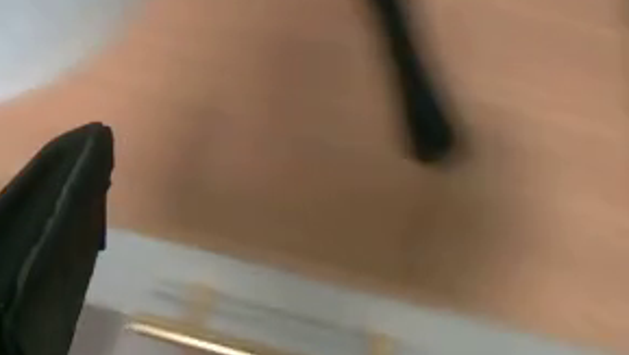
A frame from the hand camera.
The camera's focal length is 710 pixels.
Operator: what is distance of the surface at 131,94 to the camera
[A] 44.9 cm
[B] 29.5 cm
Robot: B
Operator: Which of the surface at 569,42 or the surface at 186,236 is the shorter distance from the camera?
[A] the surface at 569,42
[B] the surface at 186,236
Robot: B
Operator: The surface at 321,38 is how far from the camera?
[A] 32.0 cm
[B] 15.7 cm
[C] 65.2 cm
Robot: A
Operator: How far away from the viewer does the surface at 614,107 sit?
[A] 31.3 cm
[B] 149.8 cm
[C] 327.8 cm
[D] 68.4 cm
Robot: A
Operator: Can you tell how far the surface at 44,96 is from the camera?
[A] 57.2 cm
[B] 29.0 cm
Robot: B
